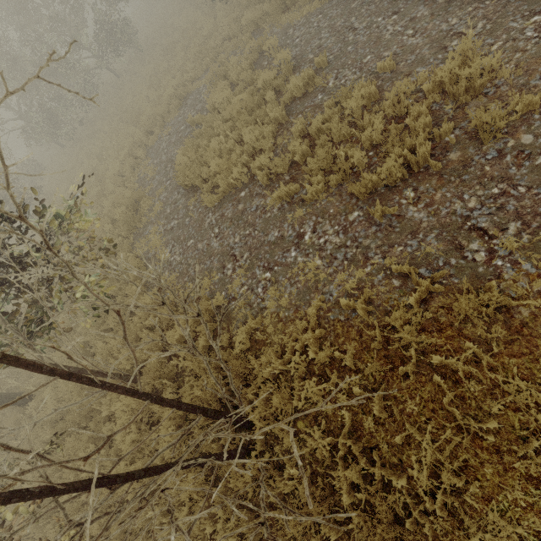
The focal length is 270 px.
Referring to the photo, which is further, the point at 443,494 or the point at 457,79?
the point at 457,79

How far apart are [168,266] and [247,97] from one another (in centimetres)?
608

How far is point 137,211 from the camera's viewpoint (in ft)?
37.2

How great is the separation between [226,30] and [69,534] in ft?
62.8

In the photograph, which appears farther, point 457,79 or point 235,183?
point 235,183

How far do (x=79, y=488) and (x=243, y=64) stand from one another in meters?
13.0

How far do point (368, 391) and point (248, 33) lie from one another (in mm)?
14563

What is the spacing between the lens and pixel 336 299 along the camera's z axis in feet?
16.3

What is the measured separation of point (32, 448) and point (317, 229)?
5294 millimetres

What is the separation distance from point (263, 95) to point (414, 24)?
4.66 metres

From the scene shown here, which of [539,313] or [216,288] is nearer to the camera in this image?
[539,313]

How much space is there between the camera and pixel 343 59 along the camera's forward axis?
784 centimetres

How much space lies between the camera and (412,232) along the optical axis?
15.4 ft

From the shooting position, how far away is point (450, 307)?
13.0 feet

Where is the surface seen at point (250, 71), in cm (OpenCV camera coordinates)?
(-73, -727, 988)

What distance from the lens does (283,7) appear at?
11.2 metres

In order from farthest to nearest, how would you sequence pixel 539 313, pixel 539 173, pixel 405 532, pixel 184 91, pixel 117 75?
pixel 117 75, pixel 184 91, pixel 539 173, pixel 539 313, pixel 405 532

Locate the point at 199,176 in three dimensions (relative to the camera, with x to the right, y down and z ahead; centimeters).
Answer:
(-245, -327, 938)

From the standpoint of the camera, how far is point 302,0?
1067 cm

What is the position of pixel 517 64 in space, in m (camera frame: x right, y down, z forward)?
(4.50, -3.74, 4.92)

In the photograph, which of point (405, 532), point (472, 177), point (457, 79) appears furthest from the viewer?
point (457, 79)

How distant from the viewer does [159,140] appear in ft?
43.8

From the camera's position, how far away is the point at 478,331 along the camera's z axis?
3.52 meters
